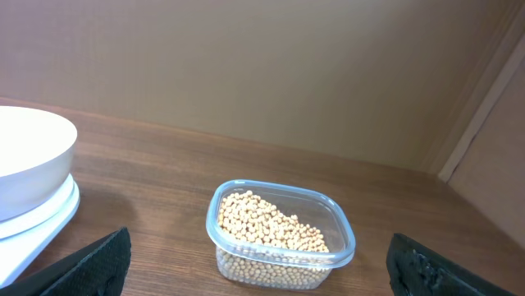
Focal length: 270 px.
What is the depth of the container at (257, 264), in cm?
27.5
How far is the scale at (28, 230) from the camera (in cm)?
26.3
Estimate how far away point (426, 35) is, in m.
0.55
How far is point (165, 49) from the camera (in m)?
0.55
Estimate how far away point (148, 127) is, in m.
0.59
